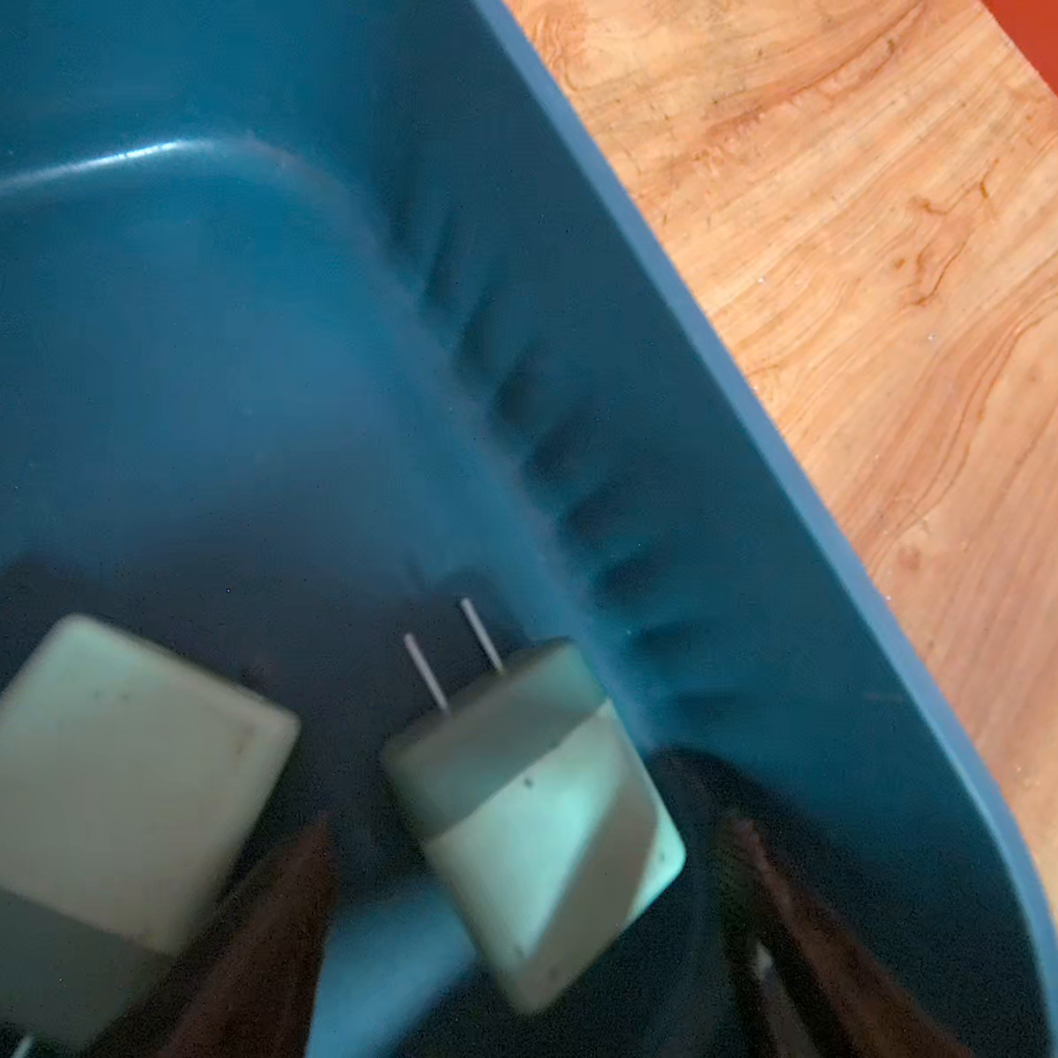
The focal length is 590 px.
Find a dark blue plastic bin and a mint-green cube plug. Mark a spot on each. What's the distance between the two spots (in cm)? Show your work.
Dark blue plastic bin: at (488, 321), depth ≈ 13.7 cm
Mint-green cube plug: at (543, 807), depth ≈ 10.2 cm
Offset in the image plane ≈ 9.0 cm
Depth offset = 13.7 - 10.2 = 3.5 cm
Distance = √(offset in the image plane² + depth offset²) = √(9.0² + 3.5²) = 9.7 cm
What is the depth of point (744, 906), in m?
0.081
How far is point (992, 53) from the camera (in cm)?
28.3
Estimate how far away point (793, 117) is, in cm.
22.1
